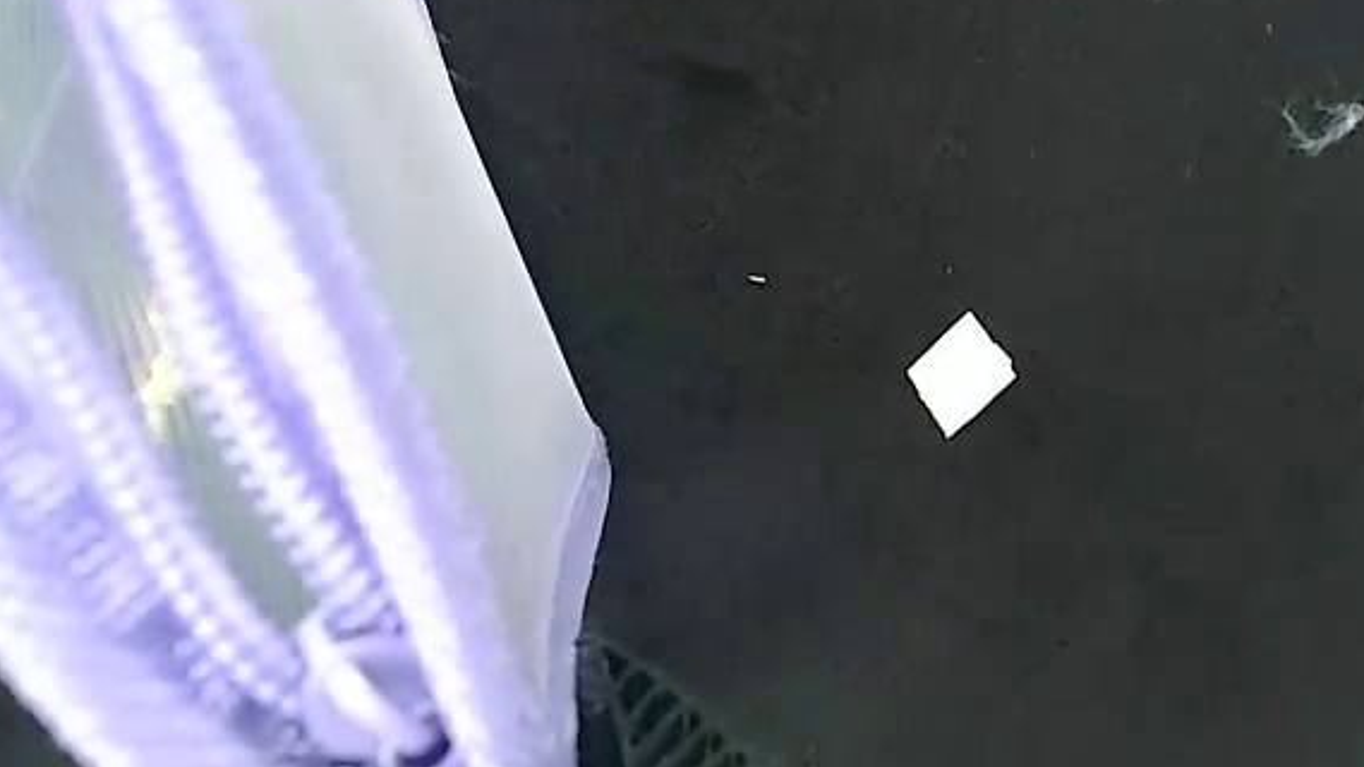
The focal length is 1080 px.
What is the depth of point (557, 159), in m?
0.258
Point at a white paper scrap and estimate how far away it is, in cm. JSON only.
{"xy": [962, 370], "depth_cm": 27.9}
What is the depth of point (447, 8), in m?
0.249
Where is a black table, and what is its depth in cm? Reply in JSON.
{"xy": [1012, 161], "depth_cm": 27.2}
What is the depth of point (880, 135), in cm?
26.7
